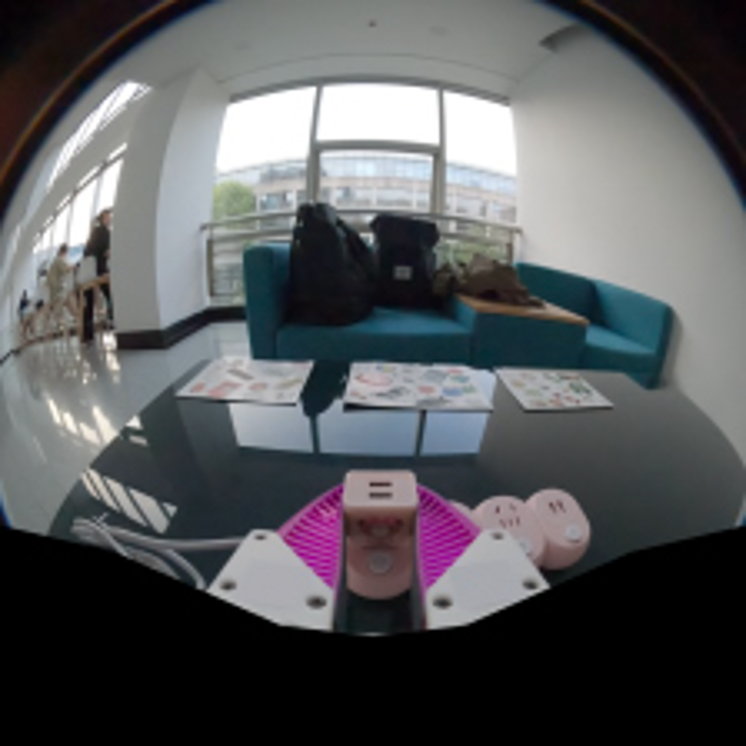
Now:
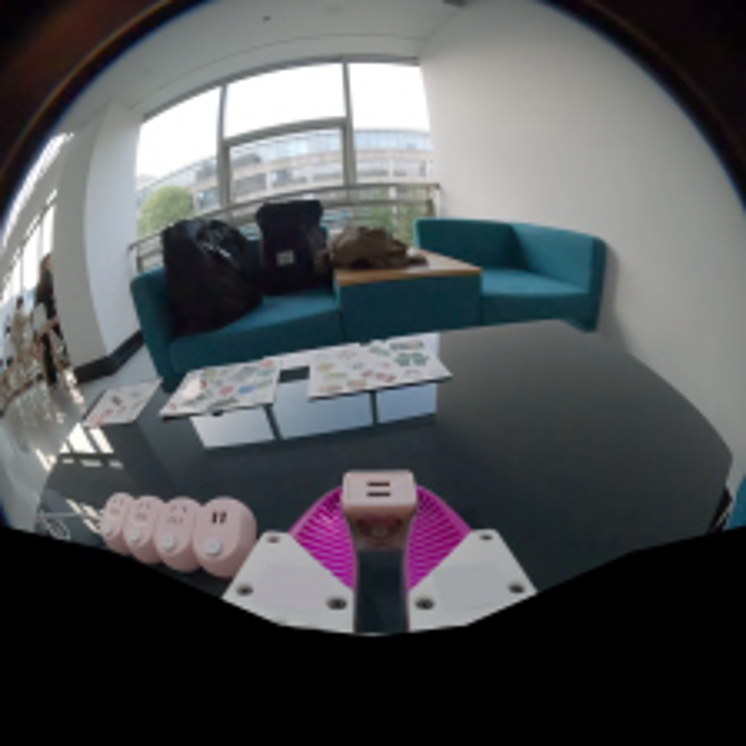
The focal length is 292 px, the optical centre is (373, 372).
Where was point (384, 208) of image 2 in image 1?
[471, 244]
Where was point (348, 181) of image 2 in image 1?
[434, 211]
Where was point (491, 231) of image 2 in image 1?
[576, 285]
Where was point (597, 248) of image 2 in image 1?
[668, 315]
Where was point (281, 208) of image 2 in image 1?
[402, 222]
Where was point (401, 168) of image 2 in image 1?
[486, 207]
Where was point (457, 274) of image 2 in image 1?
[568, 322]
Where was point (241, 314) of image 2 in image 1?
[362, 318]
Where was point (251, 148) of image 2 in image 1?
[343, 157]
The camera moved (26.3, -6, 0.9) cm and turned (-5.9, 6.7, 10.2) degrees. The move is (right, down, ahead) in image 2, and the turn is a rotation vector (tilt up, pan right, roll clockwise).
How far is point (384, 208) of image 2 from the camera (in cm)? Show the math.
Same point in image 1: (471, 244)
Lens distortion: too large to triangulate
Depth by eye: about 253.6 cm
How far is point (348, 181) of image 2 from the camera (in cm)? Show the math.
Same point in image 1: (434, 211)
Lens distortion: too large to triangulate
Depth by eye: about 241.6 cm
